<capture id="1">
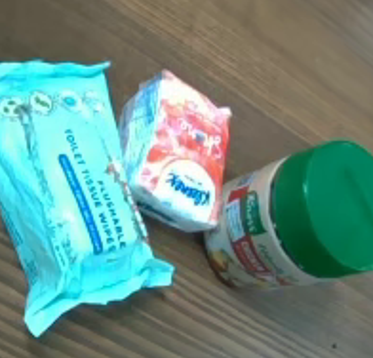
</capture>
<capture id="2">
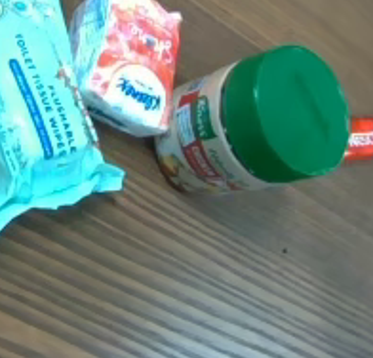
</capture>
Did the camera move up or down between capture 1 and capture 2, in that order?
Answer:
down
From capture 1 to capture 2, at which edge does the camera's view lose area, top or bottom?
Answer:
top
